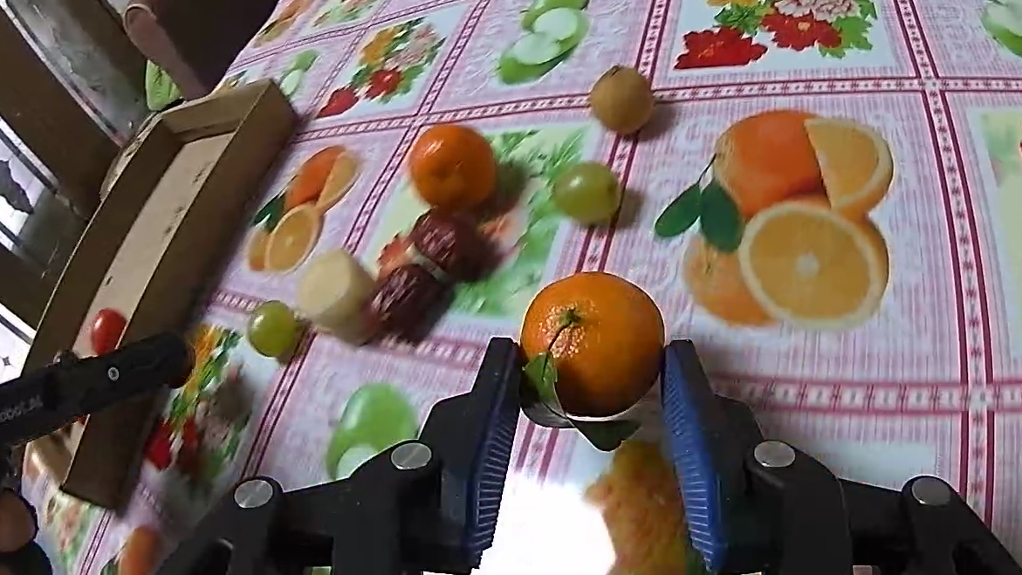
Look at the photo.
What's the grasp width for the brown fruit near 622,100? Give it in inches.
About 1.0in across.
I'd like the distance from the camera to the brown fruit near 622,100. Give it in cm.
I'd estimate 20.2cm.
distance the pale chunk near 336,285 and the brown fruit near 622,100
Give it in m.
~0.129m
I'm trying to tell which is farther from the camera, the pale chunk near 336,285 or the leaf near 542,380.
The pale chunk is further away.
